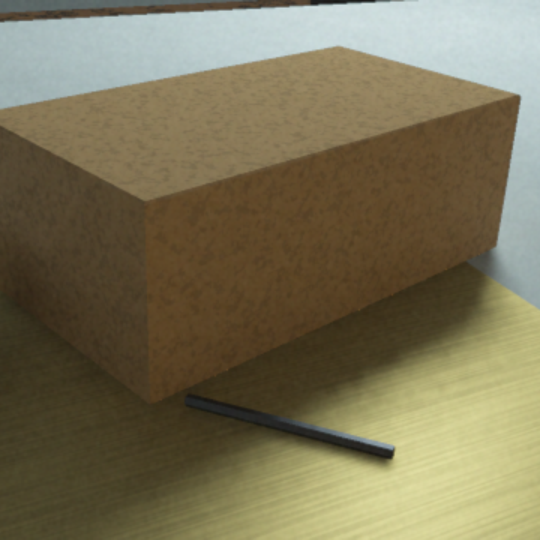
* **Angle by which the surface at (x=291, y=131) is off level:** 0°
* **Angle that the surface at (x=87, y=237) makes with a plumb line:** 0°
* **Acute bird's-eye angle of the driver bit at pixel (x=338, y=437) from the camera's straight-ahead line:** 70°
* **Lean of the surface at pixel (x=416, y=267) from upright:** 0°
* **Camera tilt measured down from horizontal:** 27°
